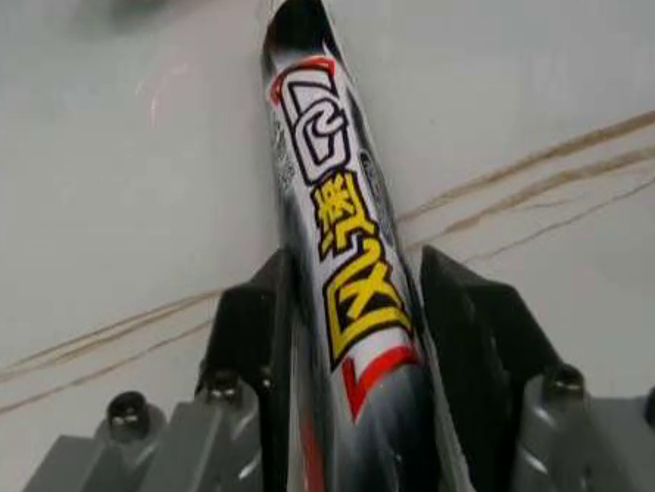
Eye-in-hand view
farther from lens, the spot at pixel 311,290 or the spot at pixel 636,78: spot at pixel 636,78
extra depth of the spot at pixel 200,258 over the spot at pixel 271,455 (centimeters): 6.6
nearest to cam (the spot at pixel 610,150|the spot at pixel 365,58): spot at pixel 610,150
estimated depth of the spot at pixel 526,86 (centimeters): 17.7
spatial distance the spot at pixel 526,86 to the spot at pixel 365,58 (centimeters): 6.3
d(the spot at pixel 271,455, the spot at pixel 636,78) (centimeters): 16.1
